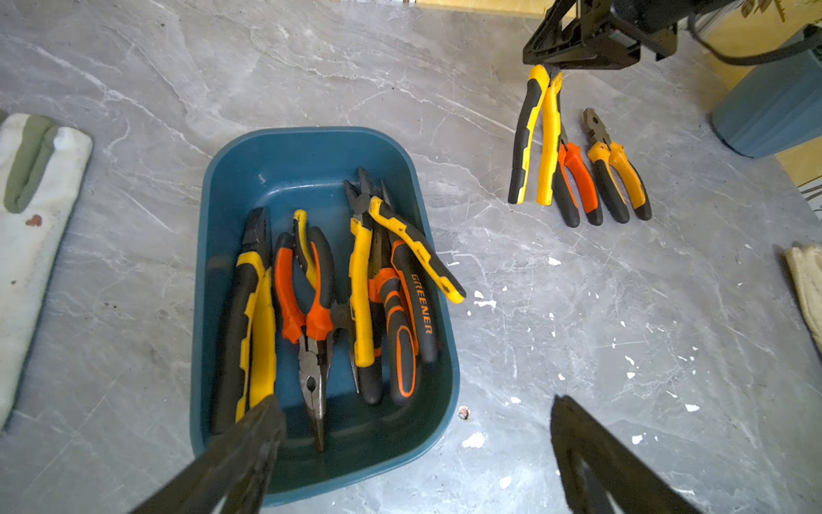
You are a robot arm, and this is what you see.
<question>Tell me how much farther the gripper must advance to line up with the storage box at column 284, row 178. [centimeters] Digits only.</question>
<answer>21.3</answer>
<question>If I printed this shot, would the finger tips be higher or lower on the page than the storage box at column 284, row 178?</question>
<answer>lower</answer>
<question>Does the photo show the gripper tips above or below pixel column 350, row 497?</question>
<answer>above</answer>
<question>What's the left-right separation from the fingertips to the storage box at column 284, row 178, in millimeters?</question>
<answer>125 left</answer>
